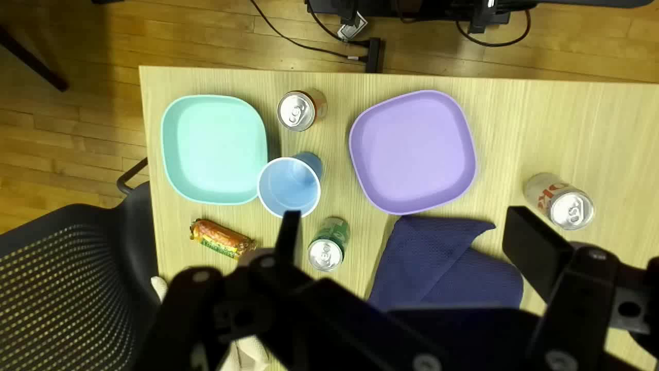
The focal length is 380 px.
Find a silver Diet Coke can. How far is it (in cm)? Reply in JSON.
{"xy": [561, 201], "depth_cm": 50.6}
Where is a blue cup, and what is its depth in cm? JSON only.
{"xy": [289, 176], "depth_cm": 60.7}
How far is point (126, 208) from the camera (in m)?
1.029
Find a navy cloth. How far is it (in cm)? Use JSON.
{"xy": [433, 272], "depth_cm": 61.4}
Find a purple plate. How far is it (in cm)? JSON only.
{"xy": [413, 155], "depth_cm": 61.0}
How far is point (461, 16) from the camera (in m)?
1.114
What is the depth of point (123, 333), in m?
0.990
